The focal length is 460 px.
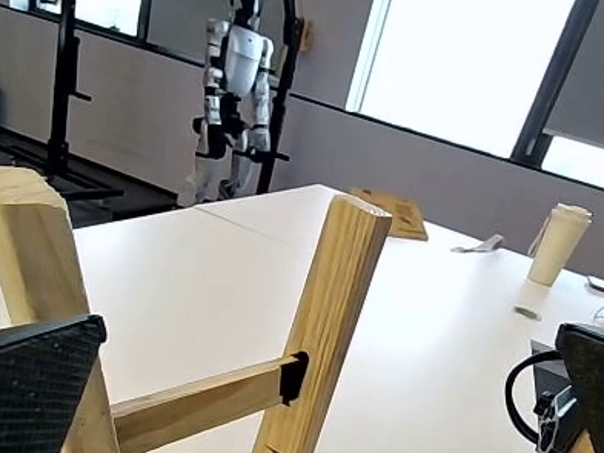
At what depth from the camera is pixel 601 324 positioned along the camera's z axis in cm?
86.8

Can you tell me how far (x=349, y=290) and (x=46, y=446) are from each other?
146mm

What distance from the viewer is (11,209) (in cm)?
12.1

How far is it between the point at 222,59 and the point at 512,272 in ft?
4.70

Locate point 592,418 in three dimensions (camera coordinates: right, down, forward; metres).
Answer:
(0.052, 0.034, 0.076)

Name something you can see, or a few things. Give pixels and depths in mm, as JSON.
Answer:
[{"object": "paper cup", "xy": [560, 243], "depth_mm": 990}]

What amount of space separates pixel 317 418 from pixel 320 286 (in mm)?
77

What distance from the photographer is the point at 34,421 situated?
2.99 inches

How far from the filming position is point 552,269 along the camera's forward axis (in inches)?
39.79

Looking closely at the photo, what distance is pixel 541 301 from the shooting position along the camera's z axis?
3.006ft

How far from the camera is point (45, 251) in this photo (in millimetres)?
112

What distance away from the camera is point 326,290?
0.22m

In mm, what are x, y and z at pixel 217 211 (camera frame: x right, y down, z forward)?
(-164, -27, 943)

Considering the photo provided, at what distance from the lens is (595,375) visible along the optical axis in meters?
0.08
